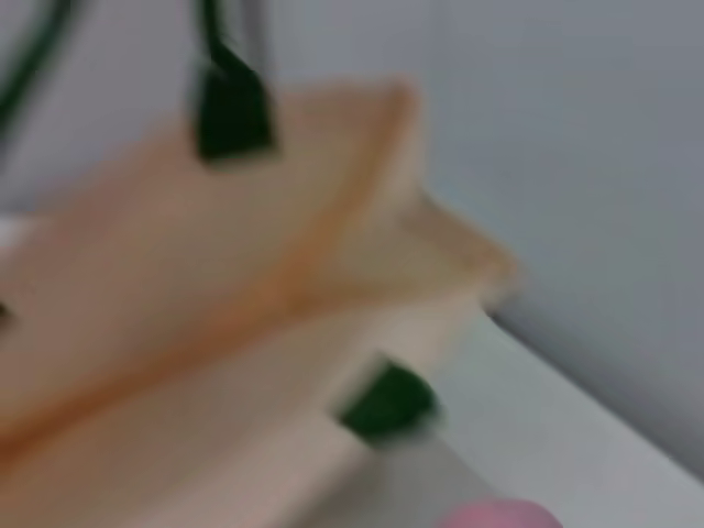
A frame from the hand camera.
What's the distance from my viewpoint to the surface at <428, 499>?
15.3 inches

The surface at <622, 50> is how far from the camera?
15.6 inches

how far away is the surface at <559, 431> from the surface at <95, 135>
29.8 inches

The surface at <622, 50> is how far from the surface at <376, 510>?
12.0 inches

Pick the farther one: the surface at <95, 135> or the surface at <376, 510>.
the surface at <95, 135>

Not the pixel distance, the real one: how far is the surface at <686, 404> from the surface at <428, 499>?
7.2 inches

I'm checking: the surface at <686, 404> further than 10 inches from the camera? Return a boolean.
true

Camera-wise, the surface at <523, 185> or the surface at <559, 431>, which is closer?
the surface at <559, 431>

